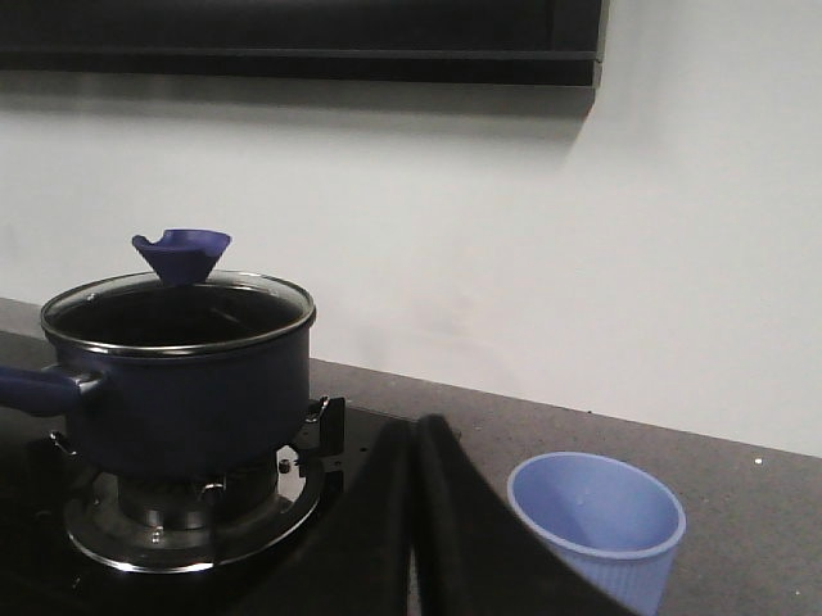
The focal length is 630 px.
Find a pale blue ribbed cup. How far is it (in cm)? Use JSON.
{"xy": [609, 519], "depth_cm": 33.9}
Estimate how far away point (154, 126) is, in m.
0.730
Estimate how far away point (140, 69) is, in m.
0.652
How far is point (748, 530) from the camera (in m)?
0.454
